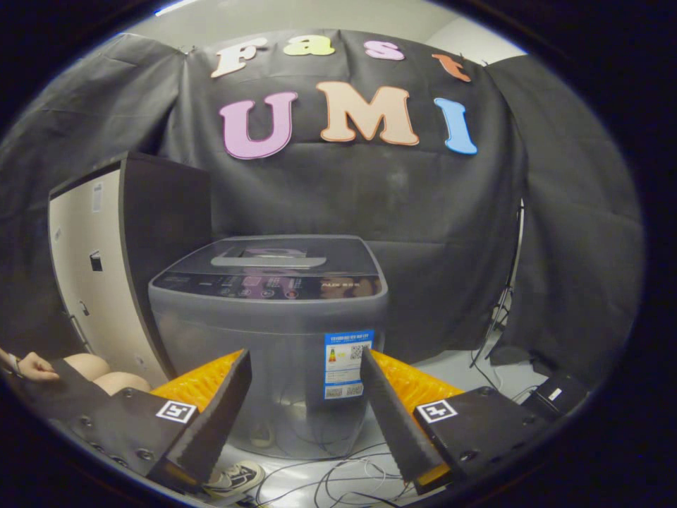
Q: how far the dark control panel seen at x=269, y=286 from the stand seen at x=509, y=296
A. 234 cm
B. 126 cm
A: B.
Q: Looking at this photo, is point x=343, y=405 or the stand seen at x=509, y=296 farther from where the picture was taken?
A. point x=343, y=405
B. the stand seen at x=509, y=296
A: B.
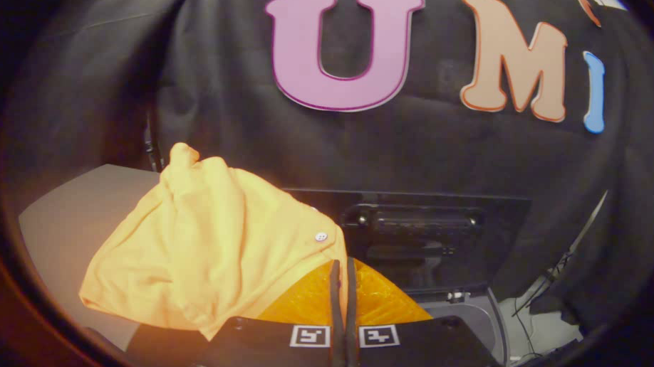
Q: how far the open washing machine seen at x=458, y=310 from point x=174, y=112
A. 323 cm
B. 156 cm
C. 75 cm
D. 667 cm
A: C.
Q: Looking at this photo, is the open washing machine seen at x=458, y=310 or point x=174, y=112 farther from where the picture was taken?
A. the open washing machine seen at x=458, y=310
B. point x=174, y=112
A: B.
